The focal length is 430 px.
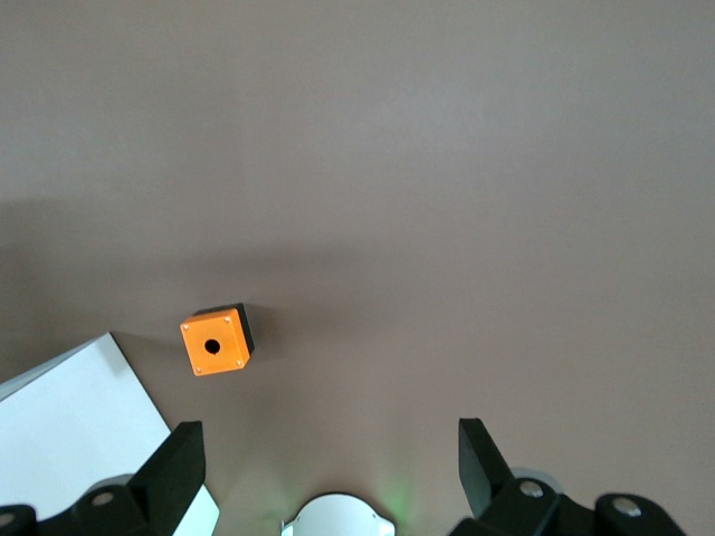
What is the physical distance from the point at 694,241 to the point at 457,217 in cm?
34.2

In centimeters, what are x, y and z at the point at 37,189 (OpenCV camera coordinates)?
(-46.0, -11.5, 61.0)

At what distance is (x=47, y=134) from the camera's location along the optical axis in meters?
0.59

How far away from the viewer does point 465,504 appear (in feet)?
2.35

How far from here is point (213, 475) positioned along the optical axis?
710 mm

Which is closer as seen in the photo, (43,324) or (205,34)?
(205,34)

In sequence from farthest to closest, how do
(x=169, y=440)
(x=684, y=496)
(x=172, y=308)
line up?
(x=684, y=496), (x=172, y=308), (x=169, y=440)

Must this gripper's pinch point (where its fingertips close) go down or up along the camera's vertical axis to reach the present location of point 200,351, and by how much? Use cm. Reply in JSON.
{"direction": "down", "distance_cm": 5.2}

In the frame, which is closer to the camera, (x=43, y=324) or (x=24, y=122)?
(x=24, y=122)

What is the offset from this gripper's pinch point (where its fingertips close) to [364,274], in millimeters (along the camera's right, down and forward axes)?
(18, -53, 466)

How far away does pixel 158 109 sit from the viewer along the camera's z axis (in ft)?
1.91

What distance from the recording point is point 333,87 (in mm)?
573

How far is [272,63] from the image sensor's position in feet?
1.86

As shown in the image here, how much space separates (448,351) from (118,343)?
504 mm

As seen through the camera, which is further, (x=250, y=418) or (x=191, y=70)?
(x=250, y=418)

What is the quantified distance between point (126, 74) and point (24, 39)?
0.449 ft

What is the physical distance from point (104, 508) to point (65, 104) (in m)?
0.66

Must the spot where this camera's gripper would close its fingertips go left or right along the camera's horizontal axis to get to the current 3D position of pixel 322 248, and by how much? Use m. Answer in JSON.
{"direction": "left", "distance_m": 0.043}

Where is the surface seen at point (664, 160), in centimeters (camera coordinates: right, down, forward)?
(41.7, -15.0, 58.7)

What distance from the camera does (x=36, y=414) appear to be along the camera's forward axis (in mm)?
470

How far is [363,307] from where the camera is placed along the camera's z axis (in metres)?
0.64

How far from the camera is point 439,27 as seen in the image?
55.5 cm

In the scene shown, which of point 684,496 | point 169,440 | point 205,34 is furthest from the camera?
point 684,496

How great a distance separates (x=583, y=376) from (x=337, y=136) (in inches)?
20.27

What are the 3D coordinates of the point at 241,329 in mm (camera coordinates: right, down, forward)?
(-167, 85, 611)

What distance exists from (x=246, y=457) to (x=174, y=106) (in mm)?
545

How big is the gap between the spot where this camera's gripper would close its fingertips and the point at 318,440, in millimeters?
574
